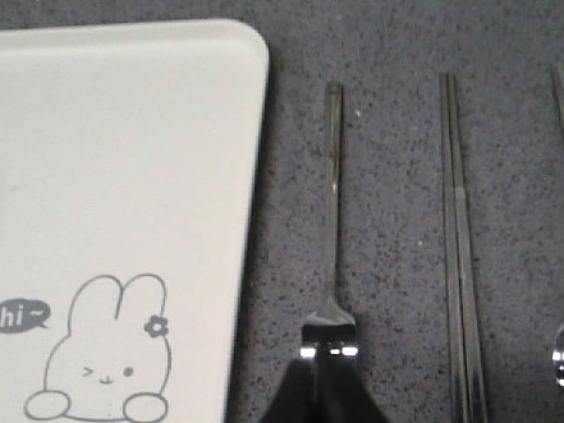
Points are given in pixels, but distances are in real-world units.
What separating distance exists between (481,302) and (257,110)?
151 mm

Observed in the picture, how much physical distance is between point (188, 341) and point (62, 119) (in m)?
0.162

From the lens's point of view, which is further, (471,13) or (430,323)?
(471,13)

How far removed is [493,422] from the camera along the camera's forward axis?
253mm

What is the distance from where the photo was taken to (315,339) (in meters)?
0.282

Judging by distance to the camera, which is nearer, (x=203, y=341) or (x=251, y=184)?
(x=203, y=341)

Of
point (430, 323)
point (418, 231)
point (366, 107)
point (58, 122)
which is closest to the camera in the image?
point (430, 323)

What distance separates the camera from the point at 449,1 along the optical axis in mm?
366

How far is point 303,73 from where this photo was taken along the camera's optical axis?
35.9 centimetres

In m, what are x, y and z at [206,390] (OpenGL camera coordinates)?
(-0.033, -0.079, -0.277)

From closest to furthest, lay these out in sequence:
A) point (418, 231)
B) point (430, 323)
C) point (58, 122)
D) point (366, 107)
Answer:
point (430, 323), point (418, 231), point (366, 107), point (58, 122)

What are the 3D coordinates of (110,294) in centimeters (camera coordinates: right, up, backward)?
(-8.4, -4.1, -31.3)

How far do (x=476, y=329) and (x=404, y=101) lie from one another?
5.13 inches

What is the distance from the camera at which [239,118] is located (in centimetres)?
35.0

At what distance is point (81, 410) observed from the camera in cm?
28.6

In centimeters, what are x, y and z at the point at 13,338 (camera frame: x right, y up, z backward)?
(-13.0, -6.1, -31.0)

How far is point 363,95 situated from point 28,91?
0.200 meters

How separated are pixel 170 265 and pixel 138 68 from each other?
5.22 inches

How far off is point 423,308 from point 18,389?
0.626 feet

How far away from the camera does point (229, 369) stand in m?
0.284

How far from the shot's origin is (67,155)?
36.0cm

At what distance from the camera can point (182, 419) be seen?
27.5 cm

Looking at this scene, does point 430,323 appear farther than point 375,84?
No
